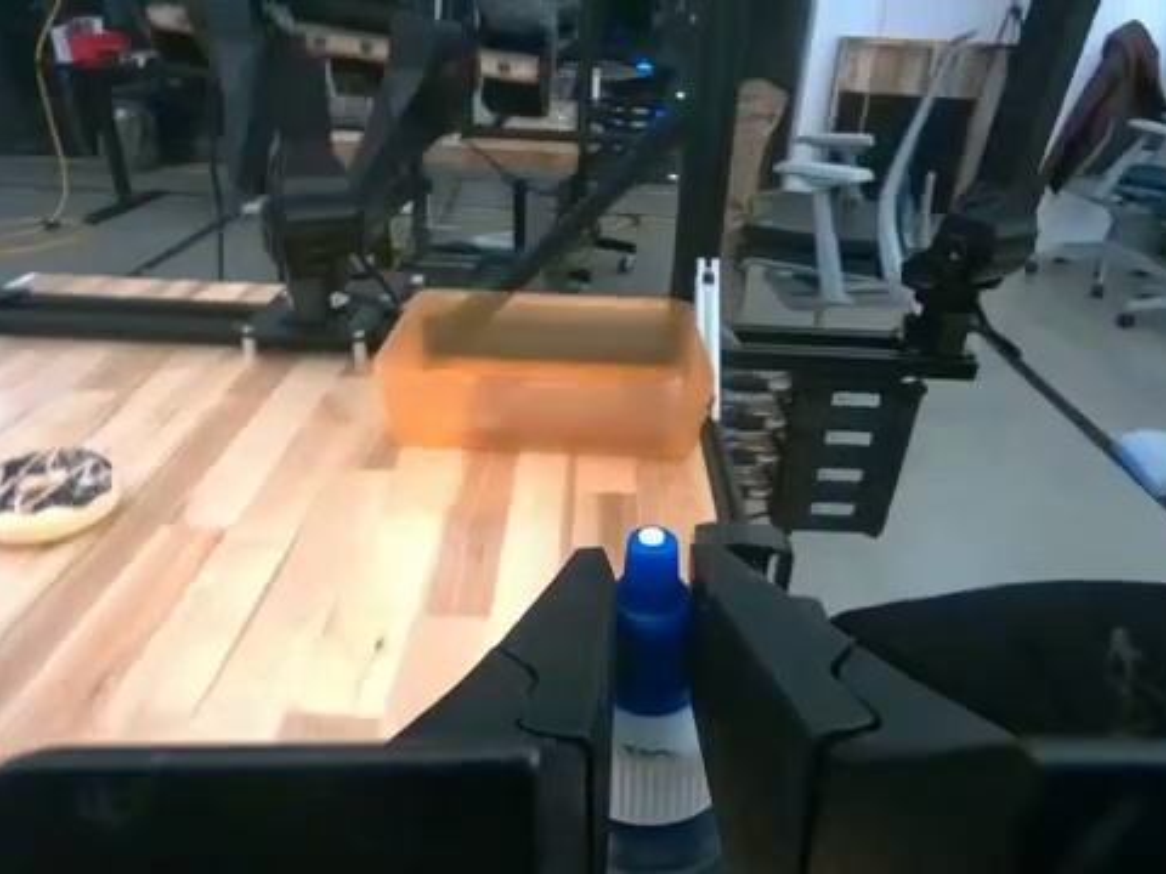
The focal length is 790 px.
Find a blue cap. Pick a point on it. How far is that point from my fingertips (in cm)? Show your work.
Where the fingertips would meet: pixel (655, 582), depth ≈ 11.0 cm
Blue cap: pixel (652, 593), depth ≈ 9.7 cm
Forward = object depth - fingertip depth = 9.7 - 11.0 = -1.3 cm
Right of the fingertips ≈ -0.2 cm
Down from the fingertips ≈ -0.1 cm
Distance = sqrt(forward^2 + right^2 + down^2) = sqrt((-1.3)^2 + (-0.2)^2 + (-0.1)^2) = 1.3 cm
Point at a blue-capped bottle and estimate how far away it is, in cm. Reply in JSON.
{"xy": [661, 809], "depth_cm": 9.7}
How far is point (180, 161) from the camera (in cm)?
514.6
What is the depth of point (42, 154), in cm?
477.5
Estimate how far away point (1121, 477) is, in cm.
243.5
